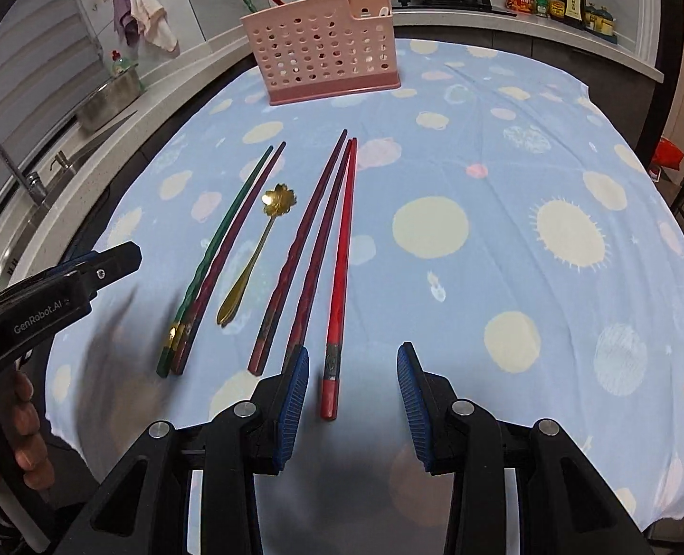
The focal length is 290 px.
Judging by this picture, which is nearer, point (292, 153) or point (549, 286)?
point (549, 286)

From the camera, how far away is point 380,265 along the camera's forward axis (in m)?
0.178

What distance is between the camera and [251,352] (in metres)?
0.163

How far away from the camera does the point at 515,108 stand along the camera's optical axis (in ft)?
0.846

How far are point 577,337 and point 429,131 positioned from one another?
22.0cm

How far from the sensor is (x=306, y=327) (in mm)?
164

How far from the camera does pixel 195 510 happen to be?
110 mm

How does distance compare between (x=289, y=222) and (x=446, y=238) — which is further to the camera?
(x=289, y=222)

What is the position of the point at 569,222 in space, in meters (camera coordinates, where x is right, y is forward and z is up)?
(0.166, 0.166, 0.041)

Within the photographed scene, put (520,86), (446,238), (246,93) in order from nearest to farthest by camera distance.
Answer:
(446,238) < (520,86) < (246,93)

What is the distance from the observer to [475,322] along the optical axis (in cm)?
14.6

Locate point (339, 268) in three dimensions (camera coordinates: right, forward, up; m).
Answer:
(-0.002, 0.181, 0.006)

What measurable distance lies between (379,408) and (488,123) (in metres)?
0.282

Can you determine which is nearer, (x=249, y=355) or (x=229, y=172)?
(x=249, y=355)

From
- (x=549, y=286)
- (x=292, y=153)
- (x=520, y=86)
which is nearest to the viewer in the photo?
(x=549, y=286)

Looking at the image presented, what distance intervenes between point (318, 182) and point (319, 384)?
0.520 feet

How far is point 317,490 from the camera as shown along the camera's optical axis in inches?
4.52

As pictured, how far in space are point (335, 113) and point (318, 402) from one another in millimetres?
300

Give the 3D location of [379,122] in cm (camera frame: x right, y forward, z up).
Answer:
(3.7, 27.2, 16.0)

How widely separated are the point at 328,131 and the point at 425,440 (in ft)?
0.946

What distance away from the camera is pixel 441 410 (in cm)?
7.9

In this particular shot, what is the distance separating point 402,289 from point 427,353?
41mm

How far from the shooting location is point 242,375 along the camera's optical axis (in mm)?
156
